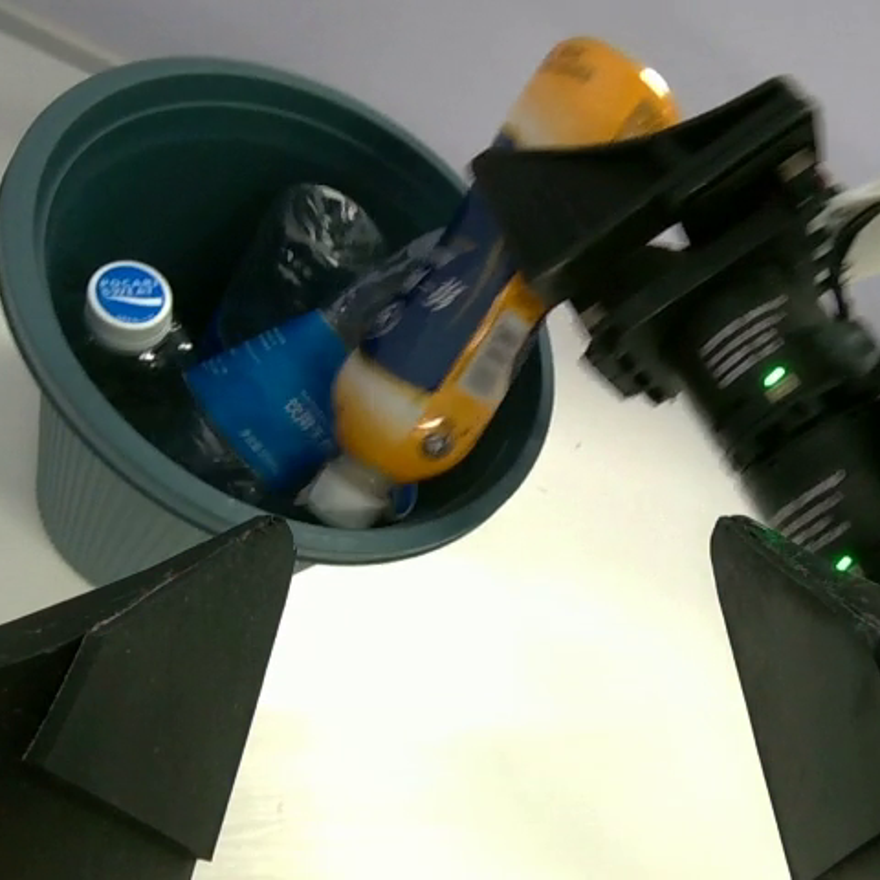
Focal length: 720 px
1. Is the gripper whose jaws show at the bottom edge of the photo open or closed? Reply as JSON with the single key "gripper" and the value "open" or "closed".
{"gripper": "open"}
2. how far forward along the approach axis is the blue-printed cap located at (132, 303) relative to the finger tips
12.2 cm forward.
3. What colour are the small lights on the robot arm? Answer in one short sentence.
The small lights are green.
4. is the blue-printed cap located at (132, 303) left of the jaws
yes
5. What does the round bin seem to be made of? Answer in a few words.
Hard plastic
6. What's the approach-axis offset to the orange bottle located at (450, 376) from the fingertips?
12.3 cm more.
